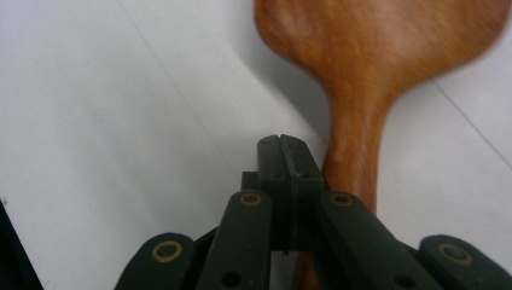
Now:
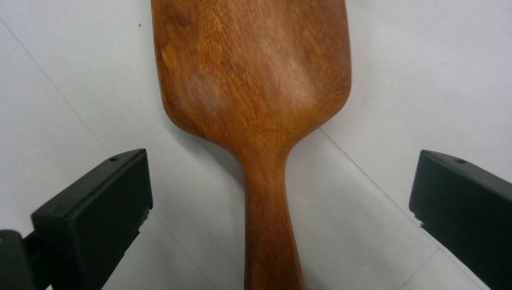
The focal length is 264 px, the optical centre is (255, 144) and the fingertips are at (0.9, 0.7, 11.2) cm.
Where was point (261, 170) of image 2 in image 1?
[360, 112]
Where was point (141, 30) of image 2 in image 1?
out of view
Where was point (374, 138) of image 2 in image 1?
[506, 98]
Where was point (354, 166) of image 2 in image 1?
[472, 129]
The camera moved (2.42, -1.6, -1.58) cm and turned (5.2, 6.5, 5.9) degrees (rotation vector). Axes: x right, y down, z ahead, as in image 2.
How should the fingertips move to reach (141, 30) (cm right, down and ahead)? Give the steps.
In image 1: out of view, so can't triangulate
Depth ≈ 15.4 cm
Right of the camera = (x − centre x) × depth / focal length = (141 − 255) × 15.4 / 264 = -6.7 cm
Down from the camera = (y − centre y) × depth / focal length = (30 − 144) × 15.4 / 264 = -6.7 cm
Offset = (right, down, depth) − fingertips = (-6.7, -6.7, 15.4) − (0.9, 0.7, 11.2) = (-7.6, -7.4, 4.2) cm
Between the fingers? no
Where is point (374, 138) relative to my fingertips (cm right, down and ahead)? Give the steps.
In image 1: (506, 98)
Lens distortion: small
Corrected for the turn = (506, 98) rotated by (-5.2, -6.5, -5.9) degrees = (447, 104)
Disparity in x = 447 − 374 = 73 px
Pixels from centre = 447 − 255 = 192 px
Depth = (focal length × move right − pixels from centre × move ahead) / disparity = (264 × 2.42 − 192 × (-1.58)) / 73 = (638.88 − (-303.36)) / 73 = 942.24 / 73 = 12.9 cm
Right of the camera = (x − centre x) × depth / focal length = (374 − 255) × 12.9 / 264 = 5.8 cm
Down from the camera = (y − centre y) × depth / focal length = (138 − 144) × 12.9 / 264 = -0.3 cm
Offset = (right, down, depth) − fingertips = (5.8, -0.3, 12.9) − (0.9, 0.7, 11.2) = (4.9, -1.0, 1.7) cm
Between the fingers? no
